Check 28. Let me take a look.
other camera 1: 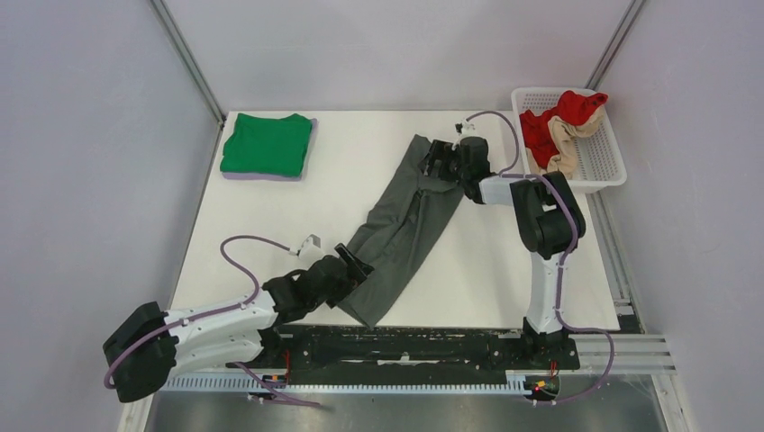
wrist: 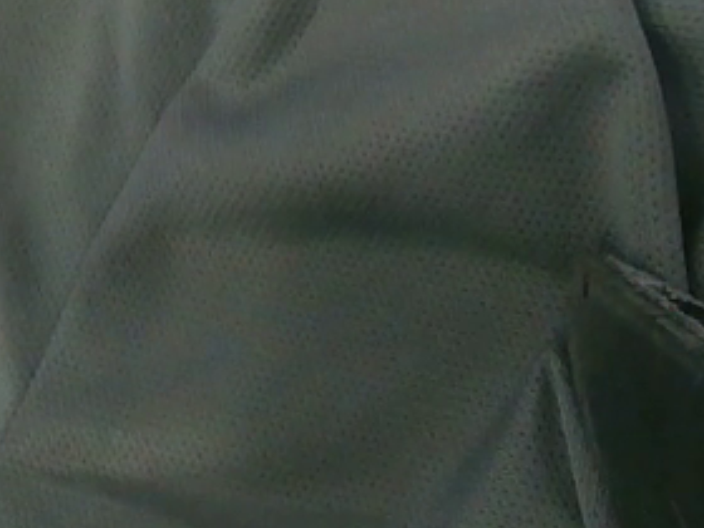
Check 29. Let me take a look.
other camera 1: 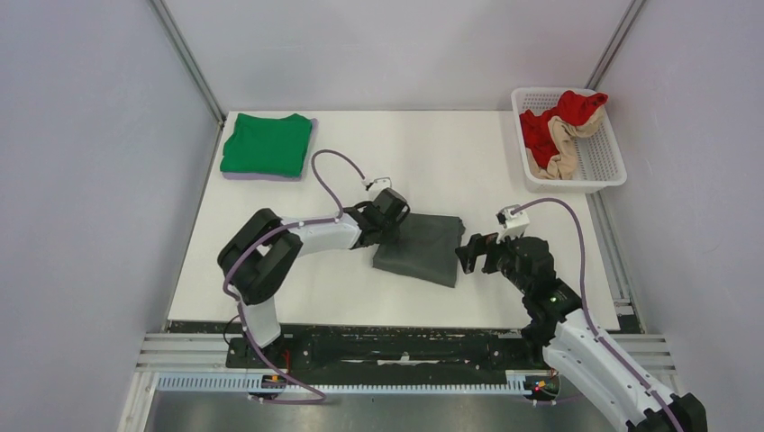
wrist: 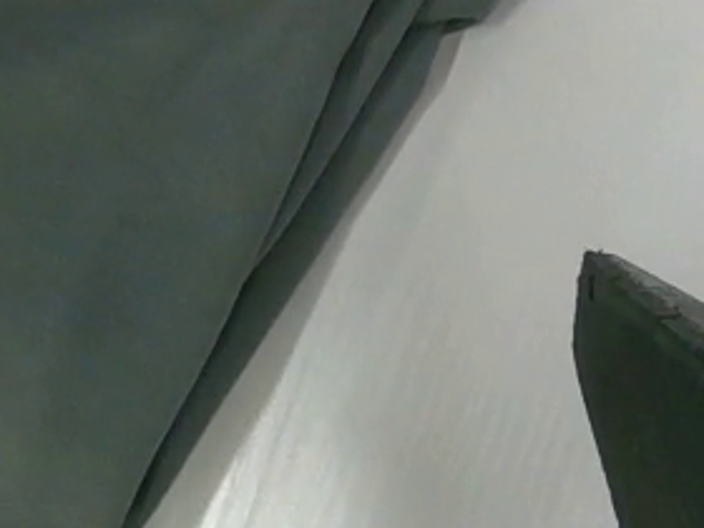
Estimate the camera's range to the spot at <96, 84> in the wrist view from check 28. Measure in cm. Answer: 18.1 centimeters
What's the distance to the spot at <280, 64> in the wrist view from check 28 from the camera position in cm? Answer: 16.1 centimeters
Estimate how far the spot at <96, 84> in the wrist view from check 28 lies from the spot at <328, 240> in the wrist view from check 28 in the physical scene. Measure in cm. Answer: 5.4 centimeters
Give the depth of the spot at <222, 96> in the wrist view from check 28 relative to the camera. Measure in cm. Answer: 16.3 centimeters
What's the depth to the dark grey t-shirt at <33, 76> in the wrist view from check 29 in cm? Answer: 25.2 centimeters
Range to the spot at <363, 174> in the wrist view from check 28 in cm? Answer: 15.1 centimeters
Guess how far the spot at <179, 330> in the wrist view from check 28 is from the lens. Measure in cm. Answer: 16.5 centimeters
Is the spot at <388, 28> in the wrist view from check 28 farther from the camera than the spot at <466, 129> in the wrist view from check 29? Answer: no
